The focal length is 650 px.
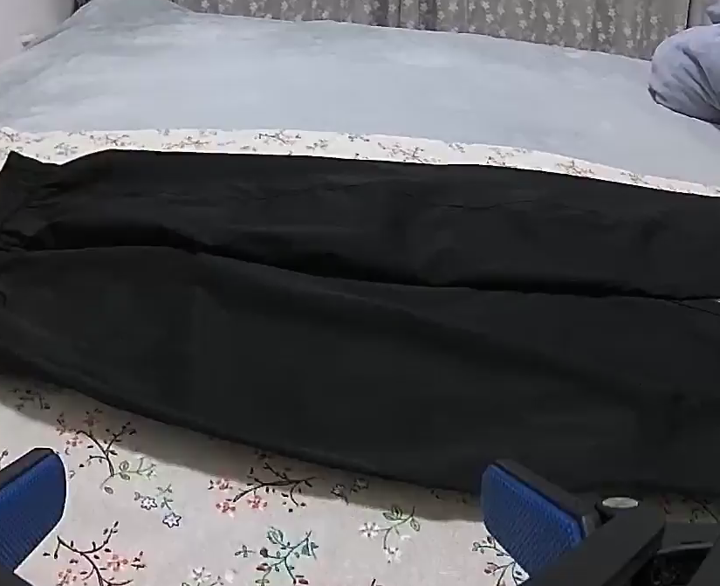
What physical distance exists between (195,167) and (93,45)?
73.3cm

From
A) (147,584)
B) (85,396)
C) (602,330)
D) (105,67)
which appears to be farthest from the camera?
(105,67)

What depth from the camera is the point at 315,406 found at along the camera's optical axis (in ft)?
1.321

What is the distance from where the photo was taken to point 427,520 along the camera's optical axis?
0.341m

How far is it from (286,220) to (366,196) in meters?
0.093

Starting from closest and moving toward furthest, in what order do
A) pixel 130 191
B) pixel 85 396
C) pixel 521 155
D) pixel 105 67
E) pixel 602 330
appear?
pixel 85 396 → pixel 602 330 → pixel 130 191 → pixel 521 155 → pixel 105 67

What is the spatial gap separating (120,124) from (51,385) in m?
0.514

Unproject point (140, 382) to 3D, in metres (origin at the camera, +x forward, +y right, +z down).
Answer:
(0.399, -0.139, 0.057)

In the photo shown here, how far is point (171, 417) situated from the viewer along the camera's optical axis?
370mm

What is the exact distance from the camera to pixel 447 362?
447mm

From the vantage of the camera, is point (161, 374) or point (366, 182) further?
point (366, 182)

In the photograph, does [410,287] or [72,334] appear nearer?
[72,334]

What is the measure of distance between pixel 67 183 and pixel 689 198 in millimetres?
704

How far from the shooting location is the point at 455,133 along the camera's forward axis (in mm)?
838

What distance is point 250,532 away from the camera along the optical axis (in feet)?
1.071

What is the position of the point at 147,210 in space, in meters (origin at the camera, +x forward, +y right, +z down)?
(0.543, -0.182, -0.072)

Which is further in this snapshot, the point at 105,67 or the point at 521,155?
the point at 105,67

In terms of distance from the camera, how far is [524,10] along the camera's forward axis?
222.5cm

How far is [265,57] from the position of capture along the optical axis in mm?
1120

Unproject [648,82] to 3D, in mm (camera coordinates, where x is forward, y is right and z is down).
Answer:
(1262, 629, -448)

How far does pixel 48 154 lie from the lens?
0.711 metres

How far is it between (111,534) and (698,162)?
88.5cm

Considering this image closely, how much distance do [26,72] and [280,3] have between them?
1.466 metres
